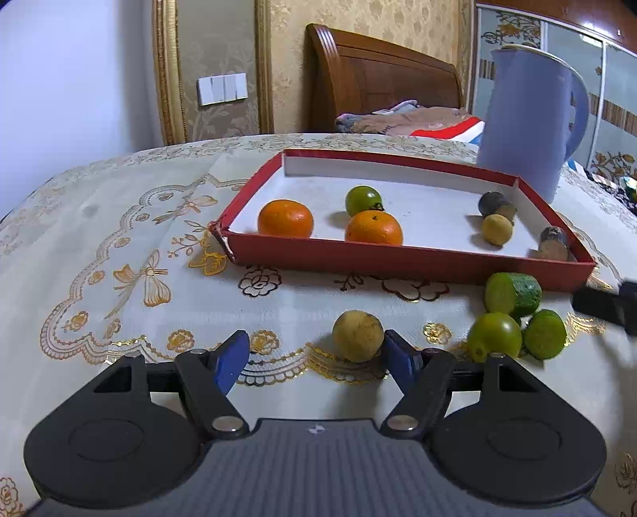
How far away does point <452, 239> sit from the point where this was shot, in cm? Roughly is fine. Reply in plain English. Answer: In this image, the depth of point <452, 239> is roughly 25 centimetres.
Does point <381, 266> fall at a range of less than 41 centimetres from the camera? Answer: yes
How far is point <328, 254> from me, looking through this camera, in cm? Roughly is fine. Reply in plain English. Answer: Measured from the camera, point <328, 254> is 20 centimetres away.
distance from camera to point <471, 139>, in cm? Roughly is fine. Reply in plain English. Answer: The estimated depth of point <471, 139> from the camera is 131 centimetres.
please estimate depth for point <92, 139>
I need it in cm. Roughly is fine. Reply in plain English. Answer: The depth of point <92, 139> is 62 centimetres.
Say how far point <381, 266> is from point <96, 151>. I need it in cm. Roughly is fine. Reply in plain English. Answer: A string stretched from point <381, 266> to point <96, 151> would measure 88 centimetres.
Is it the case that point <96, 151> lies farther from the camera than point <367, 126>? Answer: no
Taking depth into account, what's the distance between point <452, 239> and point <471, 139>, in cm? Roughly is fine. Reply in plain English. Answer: In the real scene, point <452, 239> and point <471, 139> are separated by 142 centimetres, point to point.
